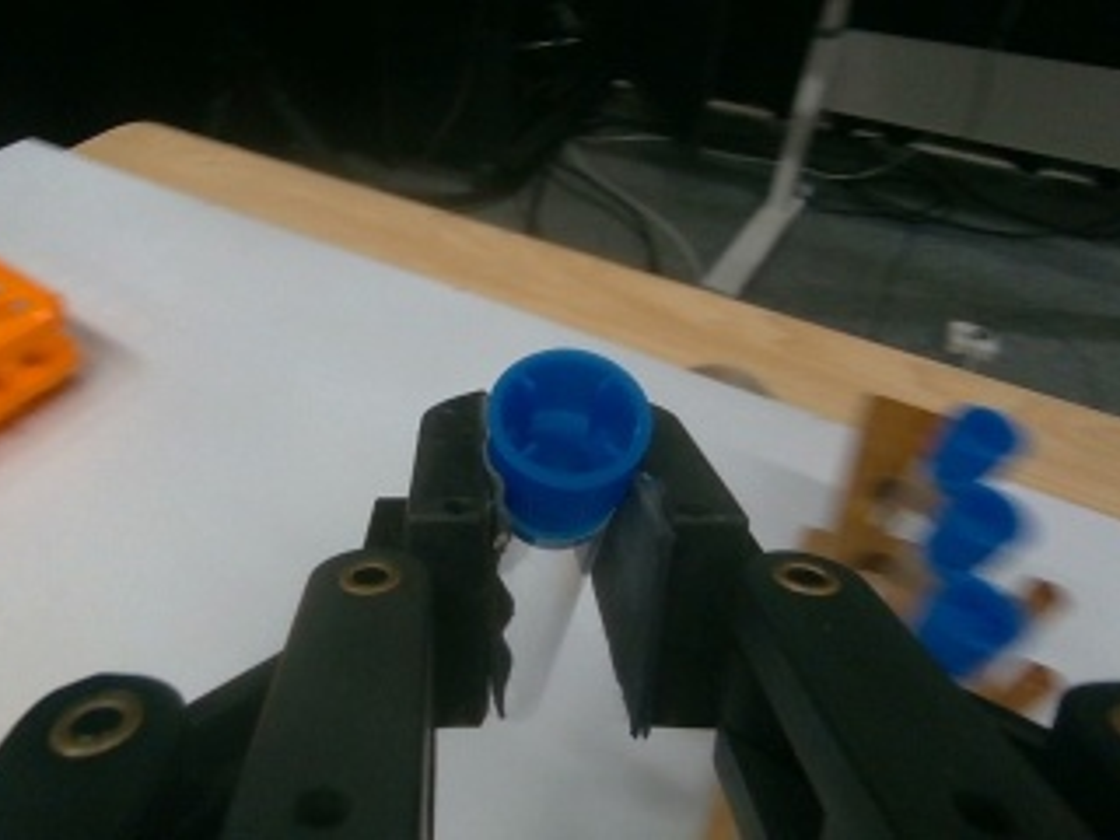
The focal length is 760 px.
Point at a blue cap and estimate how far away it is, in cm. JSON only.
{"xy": [568, 435], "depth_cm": 8.9}
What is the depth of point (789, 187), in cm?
158.0
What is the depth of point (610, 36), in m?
1.907
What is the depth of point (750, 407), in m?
0.361
